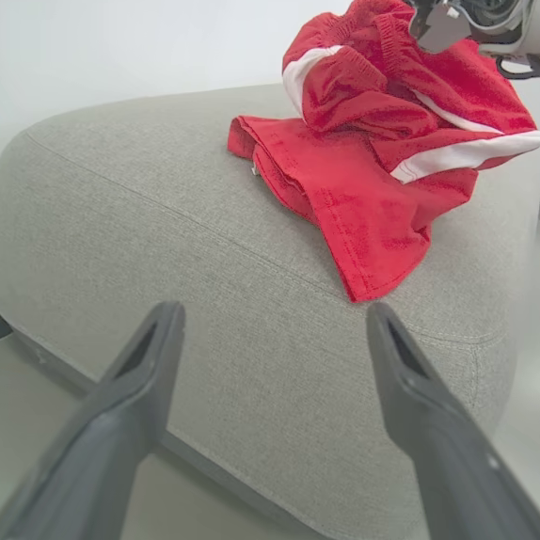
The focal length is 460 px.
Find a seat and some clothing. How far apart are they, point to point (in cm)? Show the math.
Seat: pixel (156, 214), depth ≈ 41.3 cm
Clothing: pixel (382, 148), depth ≈ 40.7 cm
Gap across the image ≈ 21.1 cm
Depth gap = 41.3 − 40.7 = 0.6 cm
Total distance = √(gap across the image² + depth gap²) = √(21.1² + 0.6²) = 21.1 cm
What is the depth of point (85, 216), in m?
0.433
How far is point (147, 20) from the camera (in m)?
0.634
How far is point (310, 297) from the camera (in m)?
0.373
